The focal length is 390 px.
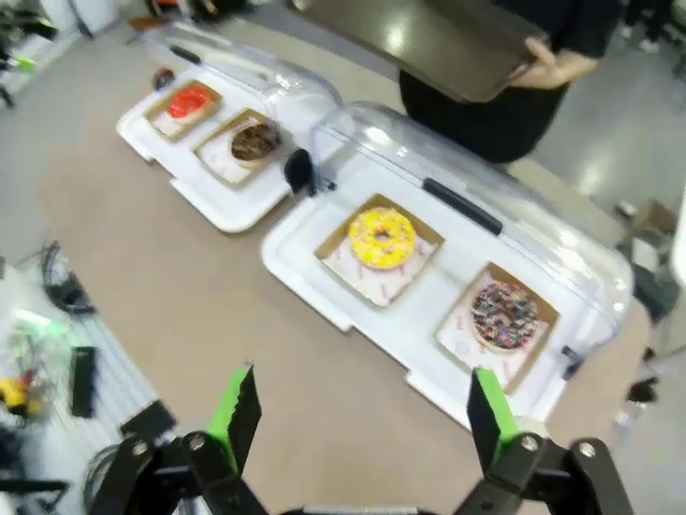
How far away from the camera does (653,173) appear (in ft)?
5.717

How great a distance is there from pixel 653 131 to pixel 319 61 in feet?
7.386

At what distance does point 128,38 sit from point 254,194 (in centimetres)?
315.2

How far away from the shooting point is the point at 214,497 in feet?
0.242

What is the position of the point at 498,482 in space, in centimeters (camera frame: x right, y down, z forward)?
(3.6, 5.0, 7.6)

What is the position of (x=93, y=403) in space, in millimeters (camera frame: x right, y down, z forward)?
(-498, 272, 630)

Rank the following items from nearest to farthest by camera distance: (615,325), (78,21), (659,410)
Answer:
1. (615,325)
2. (659,410)
3. (78,21)

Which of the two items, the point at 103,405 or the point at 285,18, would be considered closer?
the point at 103,405

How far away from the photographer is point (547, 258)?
370 millimetres

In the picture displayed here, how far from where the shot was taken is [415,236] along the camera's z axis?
0.564 metres

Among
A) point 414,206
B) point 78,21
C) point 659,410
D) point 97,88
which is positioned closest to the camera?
point 414,206

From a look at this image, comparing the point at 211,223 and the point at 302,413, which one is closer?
the point at 302,413

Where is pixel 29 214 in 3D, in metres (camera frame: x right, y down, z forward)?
(-1.807, -0.305, 1.702)

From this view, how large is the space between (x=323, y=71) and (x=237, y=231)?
1863mm

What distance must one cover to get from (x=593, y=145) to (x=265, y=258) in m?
2.115

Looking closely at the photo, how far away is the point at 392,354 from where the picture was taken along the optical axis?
488mm

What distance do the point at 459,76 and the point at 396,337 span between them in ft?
1.205

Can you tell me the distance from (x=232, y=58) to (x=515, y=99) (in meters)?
0.523

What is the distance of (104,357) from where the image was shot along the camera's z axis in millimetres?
671

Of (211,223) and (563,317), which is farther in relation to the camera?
(211,223)

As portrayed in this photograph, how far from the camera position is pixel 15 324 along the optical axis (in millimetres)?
604

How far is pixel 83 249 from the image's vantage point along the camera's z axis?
61.2 cm

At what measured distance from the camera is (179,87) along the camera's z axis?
2.430ft
